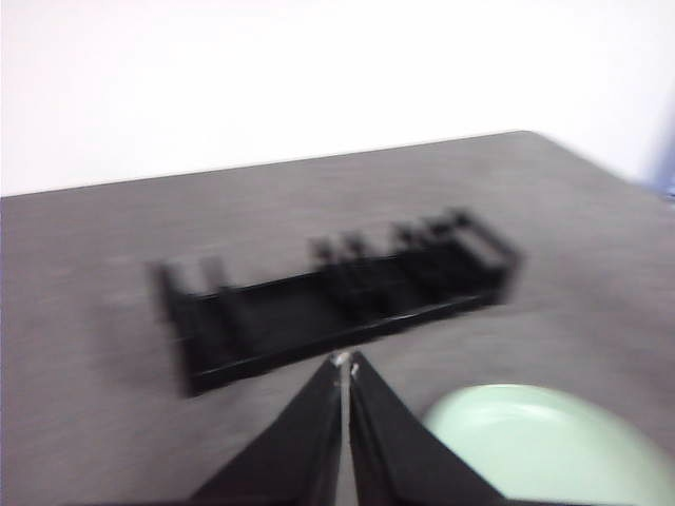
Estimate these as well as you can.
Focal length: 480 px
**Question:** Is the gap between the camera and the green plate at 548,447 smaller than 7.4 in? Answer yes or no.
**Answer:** no

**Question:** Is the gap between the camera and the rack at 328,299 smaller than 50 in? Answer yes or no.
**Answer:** yes

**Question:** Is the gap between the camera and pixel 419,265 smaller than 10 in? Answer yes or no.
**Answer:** no

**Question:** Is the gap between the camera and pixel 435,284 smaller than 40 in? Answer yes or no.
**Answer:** yes

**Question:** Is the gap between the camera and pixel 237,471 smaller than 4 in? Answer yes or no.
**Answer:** yes

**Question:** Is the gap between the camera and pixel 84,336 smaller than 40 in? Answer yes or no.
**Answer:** yes

